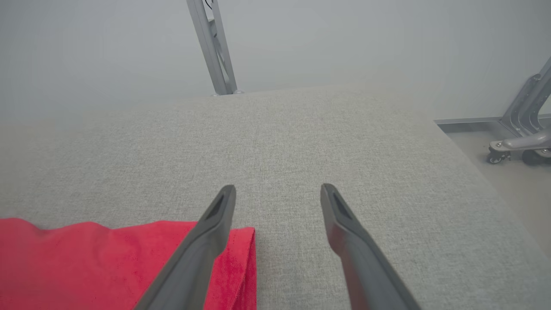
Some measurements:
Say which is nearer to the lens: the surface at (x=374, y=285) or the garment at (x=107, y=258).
Closer: the surface at (x=374, y=285)
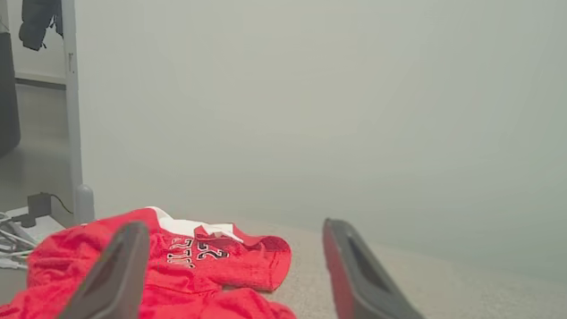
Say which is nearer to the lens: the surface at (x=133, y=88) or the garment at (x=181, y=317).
Closer: the garment at (x=181, y=317)
